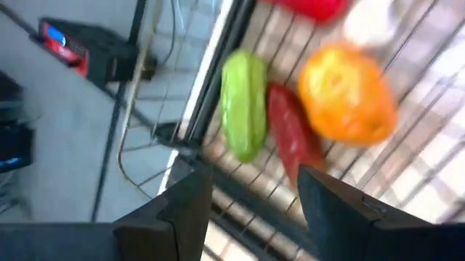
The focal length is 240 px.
Query: Based on the hand-eye camera, up or down to aim at the pepper seen at column 244, row 68?
Result: up
Query: How much approach distance remains between the fingertips and the pepper seen at column 244, row 68? No need to be exact.
Result: 14 cm
